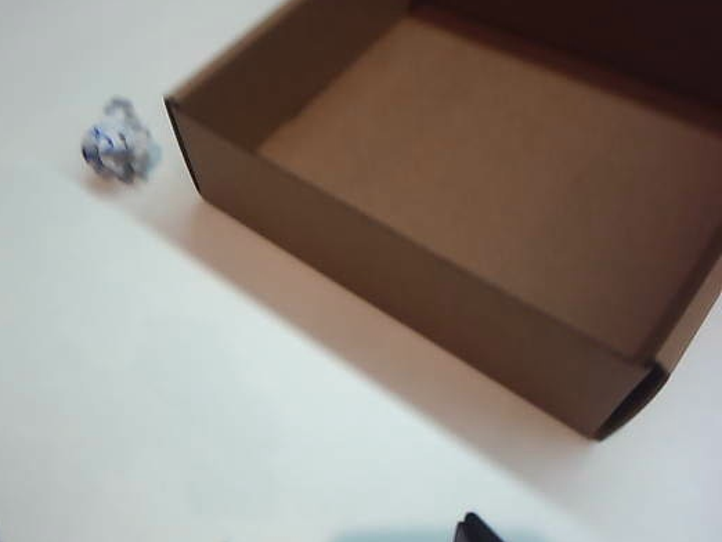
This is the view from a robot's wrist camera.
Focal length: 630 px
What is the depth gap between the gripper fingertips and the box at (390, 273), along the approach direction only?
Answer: about 13.9 centimetres
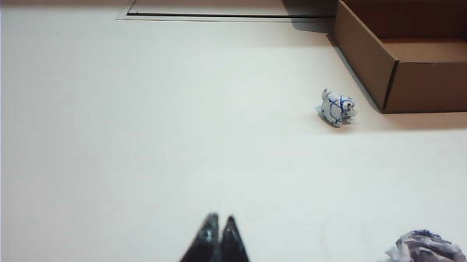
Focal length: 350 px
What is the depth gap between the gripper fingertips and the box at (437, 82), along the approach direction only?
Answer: about 25.5 centimetres
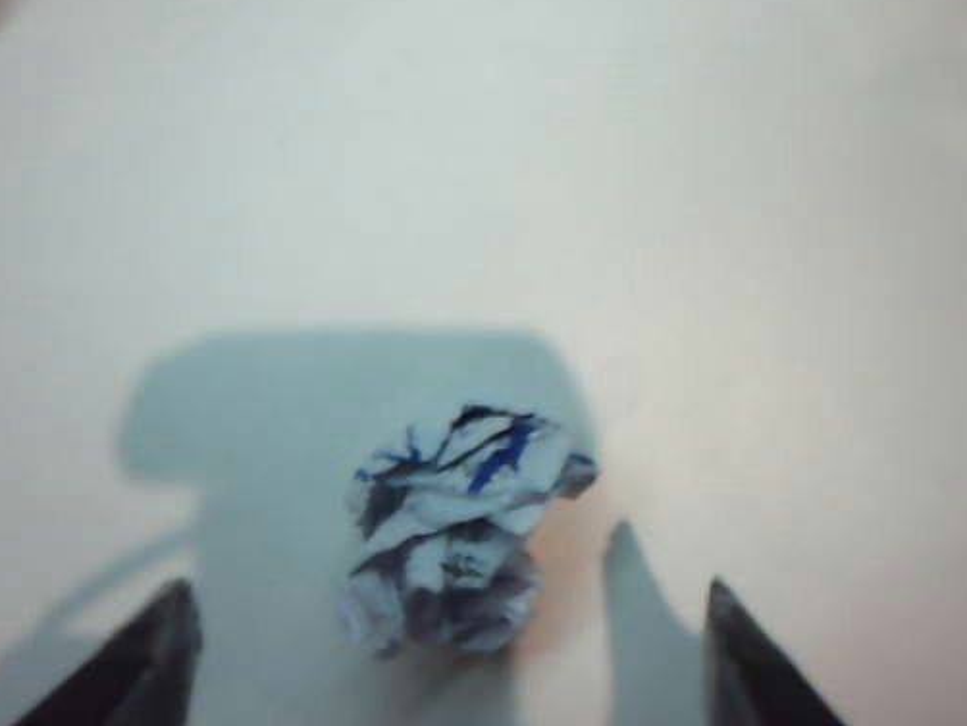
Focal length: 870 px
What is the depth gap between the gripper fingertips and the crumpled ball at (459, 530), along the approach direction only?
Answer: about 3.2 centimetres
